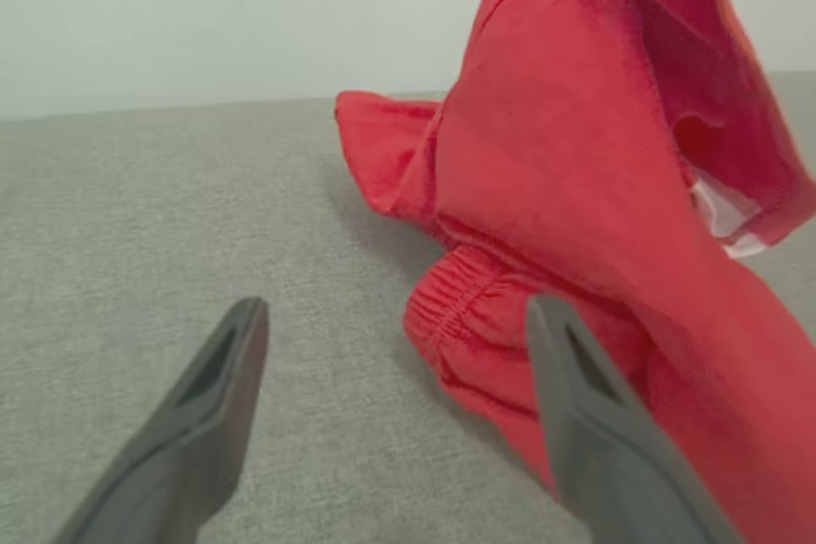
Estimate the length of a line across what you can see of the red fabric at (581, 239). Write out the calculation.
Physical span ≈ 12.5 cm
Edges: (419, 284), (808, 178)
Span in the image = √((808 − 419)² + (284 − 178)²) = 403 px
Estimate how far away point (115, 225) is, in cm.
26.1
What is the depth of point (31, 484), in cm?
16.9
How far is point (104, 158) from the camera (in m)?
0.313
